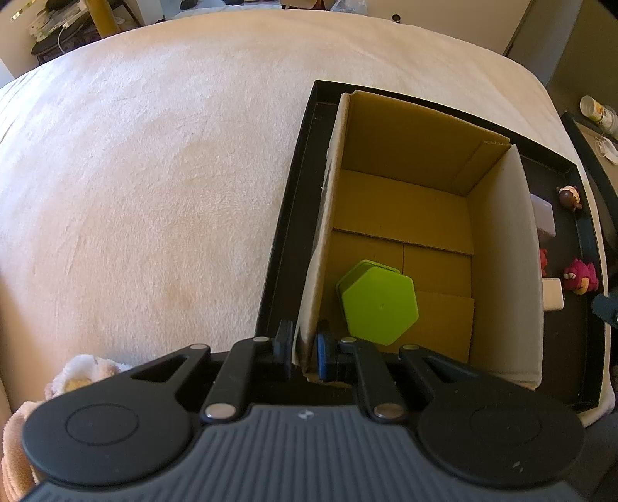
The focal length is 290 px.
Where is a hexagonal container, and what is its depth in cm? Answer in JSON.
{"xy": [376, 297], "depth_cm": 17.5}
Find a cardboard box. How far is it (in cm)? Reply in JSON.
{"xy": [425, 194], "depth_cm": 26.6}
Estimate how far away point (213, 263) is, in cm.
25.0
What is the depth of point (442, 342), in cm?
22.3
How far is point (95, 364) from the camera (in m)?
0.19
